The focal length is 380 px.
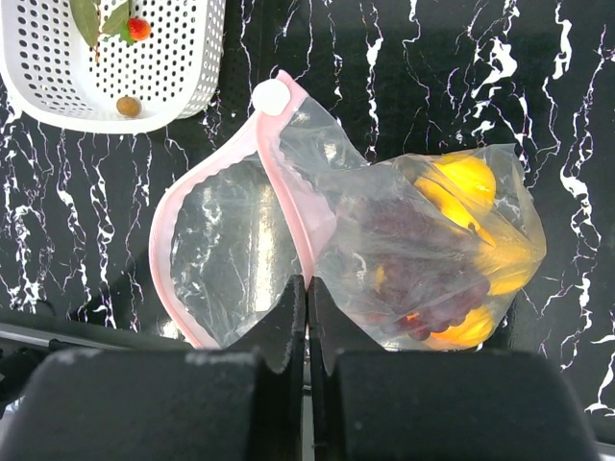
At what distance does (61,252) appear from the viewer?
1.702ft

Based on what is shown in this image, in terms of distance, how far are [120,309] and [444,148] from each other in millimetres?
457

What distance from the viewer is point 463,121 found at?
379 millimetres

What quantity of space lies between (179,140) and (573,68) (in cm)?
42.2

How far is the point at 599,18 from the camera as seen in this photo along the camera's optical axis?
34.1 centimetres

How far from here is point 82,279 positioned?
0.52 m

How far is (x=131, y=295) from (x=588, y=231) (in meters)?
0.54

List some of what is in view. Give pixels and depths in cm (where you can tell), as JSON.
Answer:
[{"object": "white slider", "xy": [270, 95]}, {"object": "bag", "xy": [240, 250]}, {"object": "zipper", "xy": [207, 173]}, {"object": "small brown ball", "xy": [128, 106], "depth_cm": 43.9}]

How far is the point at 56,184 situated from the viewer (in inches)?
19.87

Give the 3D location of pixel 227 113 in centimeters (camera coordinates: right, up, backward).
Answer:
(-9.7, 14.0, -43.5)

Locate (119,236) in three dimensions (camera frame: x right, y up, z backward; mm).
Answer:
(-252, -3, -493)

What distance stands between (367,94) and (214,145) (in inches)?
7.27

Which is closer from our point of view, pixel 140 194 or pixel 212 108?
pixel 212 108

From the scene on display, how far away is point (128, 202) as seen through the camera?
482 mm

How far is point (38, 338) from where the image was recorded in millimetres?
546

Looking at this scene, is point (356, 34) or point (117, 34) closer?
point (356, 34)

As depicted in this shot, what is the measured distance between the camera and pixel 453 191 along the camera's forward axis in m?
0.23

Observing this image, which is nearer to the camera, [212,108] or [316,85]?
[316,85]
